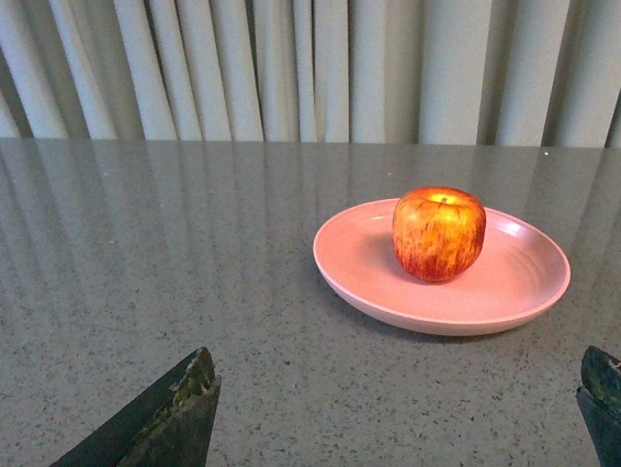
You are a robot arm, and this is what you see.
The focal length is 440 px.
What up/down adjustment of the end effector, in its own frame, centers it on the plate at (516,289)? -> down 11.4 centimeters
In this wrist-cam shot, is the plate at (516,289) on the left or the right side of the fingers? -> right
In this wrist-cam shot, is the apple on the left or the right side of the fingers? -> right
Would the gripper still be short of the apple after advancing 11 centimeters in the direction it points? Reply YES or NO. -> YES
